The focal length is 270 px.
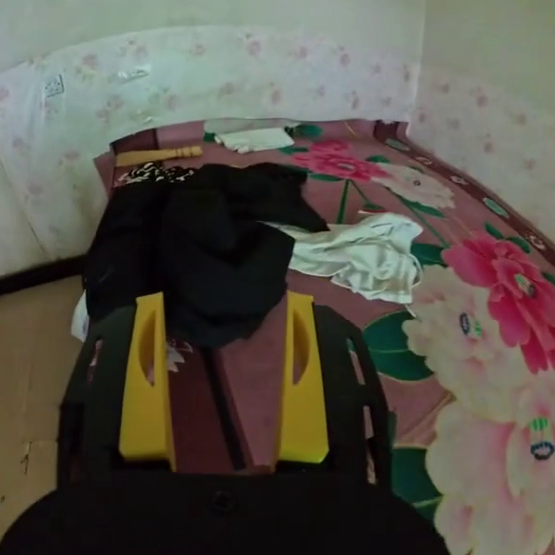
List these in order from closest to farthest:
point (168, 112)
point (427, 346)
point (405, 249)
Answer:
point (427, 346)
point (405, 249)
point (168, 112)

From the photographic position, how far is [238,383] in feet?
1.245

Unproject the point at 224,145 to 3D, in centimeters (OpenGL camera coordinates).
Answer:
(-23.0, 63.2, -117.8)

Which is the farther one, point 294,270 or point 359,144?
point 359,144

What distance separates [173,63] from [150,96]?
0.623 ft

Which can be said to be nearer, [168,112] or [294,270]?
[294,270]

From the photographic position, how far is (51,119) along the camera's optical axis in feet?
2.734

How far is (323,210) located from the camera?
790mm

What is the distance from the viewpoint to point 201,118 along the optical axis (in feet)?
3.799

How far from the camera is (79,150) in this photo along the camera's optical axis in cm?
99.9

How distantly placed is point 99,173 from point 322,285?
1.271 meters

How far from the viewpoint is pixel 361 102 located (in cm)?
142.5

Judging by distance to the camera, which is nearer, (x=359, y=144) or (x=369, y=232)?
(x=369, y=232)

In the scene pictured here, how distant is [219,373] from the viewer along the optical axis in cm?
38.7

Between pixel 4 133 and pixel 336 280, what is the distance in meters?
1.590

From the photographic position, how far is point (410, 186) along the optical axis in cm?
106.9

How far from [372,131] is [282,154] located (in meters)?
0.843

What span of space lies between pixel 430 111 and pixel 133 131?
1772mm

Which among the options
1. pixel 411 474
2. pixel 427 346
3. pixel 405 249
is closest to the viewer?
pixel 411 474

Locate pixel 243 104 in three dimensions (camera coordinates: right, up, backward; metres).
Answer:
(-0.135, 0.875, -1.198)

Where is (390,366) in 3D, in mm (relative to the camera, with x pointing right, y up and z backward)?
(196, -145, -423)

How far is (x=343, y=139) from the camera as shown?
1484 mm

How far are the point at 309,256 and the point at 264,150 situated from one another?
81.4 cm
